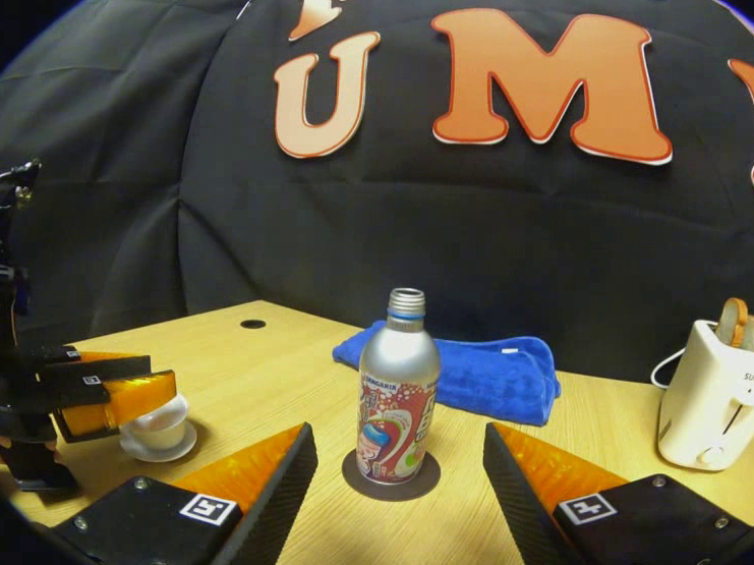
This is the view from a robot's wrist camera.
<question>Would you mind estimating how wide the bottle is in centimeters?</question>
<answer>5.2 cm.</answer>
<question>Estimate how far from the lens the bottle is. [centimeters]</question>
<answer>20.9 cm.</answer>
